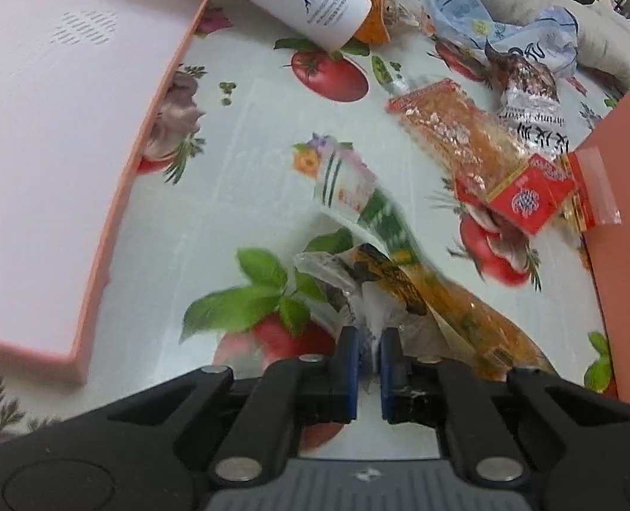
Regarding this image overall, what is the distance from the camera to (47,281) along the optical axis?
180mm

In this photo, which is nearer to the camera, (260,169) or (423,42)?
(260,169)

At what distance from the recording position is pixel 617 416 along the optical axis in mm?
65

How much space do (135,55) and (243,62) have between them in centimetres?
8.4

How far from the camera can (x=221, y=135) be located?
26.6cm

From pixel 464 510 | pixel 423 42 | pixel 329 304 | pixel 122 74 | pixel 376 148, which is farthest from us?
pixel 423 42

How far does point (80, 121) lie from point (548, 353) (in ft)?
1.093

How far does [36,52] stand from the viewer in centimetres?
24.4

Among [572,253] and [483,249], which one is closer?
[483,249]

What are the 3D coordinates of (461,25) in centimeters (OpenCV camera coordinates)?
(17.1, -27.9, 46.1)

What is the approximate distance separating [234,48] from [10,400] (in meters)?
0.289

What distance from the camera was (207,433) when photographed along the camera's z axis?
0.080 m

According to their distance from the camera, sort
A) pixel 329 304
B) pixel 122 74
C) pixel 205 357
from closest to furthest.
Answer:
pixel 205 357, pixel 329 304, pixel 122 74

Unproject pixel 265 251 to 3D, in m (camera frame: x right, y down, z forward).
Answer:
(-0.026, -0.002, 0.234)

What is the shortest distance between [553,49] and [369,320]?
1.555 ft

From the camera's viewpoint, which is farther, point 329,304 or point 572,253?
point 572,253

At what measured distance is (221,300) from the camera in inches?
8.28

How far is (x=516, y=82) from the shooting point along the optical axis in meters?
0.379

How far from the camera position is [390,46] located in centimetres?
40.1

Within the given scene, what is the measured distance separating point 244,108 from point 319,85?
0.239 feet

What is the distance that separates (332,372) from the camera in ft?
0.340

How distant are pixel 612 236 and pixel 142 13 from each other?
0.433 meters

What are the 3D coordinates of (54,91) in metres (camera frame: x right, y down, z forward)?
(-0.172, -0.101, 0.234)
